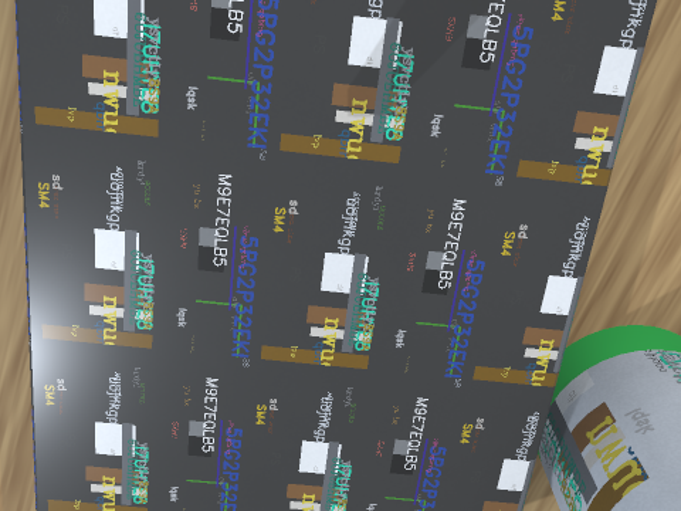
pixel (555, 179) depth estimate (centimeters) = 17
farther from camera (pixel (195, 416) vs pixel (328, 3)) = pixel (195, 416)
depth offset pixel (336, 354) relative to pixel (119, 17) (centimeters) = 3
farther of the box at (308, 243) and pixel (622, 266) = pixel (622, 266)
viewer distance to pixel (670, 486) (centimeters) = 17
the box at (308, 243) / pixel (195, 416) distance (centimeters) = 5
